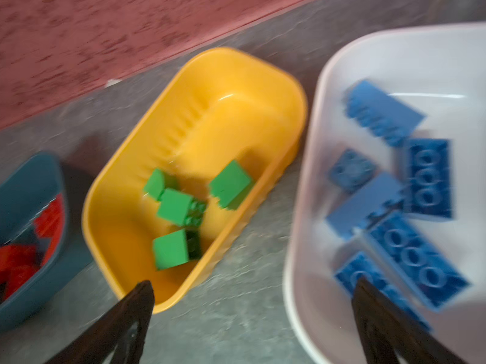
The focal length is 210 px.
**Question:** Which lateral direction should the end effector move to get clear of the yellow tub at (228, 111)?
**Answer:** Right

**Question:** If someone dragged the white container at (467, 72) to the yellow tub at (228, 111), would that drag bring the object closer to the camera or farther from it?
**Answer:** Farther

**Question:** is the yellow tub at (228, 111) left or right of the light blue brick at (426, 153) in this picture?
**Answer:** Left

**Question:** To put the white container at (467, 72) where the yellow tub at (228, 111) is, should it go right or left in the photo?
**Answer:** Left

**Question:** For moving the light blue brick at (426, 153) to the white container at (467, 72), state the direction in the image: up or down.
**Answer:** Up

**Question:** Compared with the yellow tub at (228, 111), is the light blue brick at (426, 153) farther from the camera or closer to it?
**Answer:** Closer

